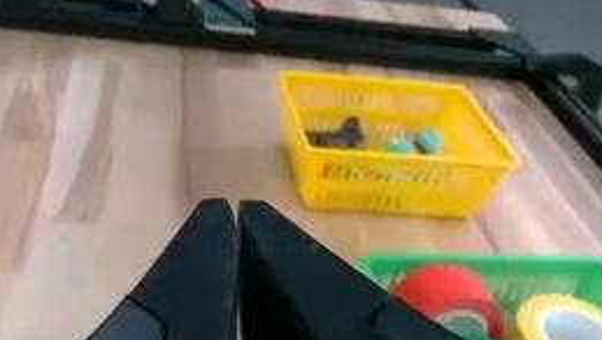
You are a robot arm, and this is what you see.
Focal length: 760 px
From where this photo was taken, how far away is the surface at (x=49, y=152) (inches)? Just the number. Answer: 20.9
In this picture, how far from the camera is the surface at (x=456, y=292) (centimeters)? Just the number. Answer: 40.2
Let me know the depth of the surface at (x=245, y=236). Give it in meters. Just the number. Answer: 0.098
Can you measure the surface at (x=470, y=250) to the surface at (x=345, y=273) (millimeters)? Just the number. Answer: 468
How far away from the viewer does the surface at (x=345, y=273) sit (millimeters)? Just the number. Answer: 86
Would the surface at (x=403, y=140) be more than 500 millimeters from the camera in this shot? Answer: Yes
